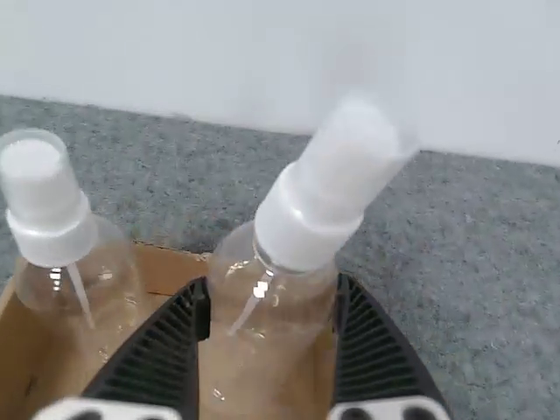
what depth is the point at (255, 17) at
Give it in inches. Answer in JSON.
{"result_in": 11.3}
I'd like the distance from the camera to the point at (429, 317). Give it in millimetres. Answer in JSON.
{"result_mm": 259}
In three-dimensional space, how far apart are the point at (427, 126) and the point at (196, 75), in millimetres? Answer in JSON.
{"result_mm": 208}
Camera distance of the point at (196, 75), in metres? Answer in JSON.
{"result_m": 0.322}
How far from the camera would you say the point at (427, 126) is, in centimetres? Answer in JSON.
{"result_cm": 36.1}
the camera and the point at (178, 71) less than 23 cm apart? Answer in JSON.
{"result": false}
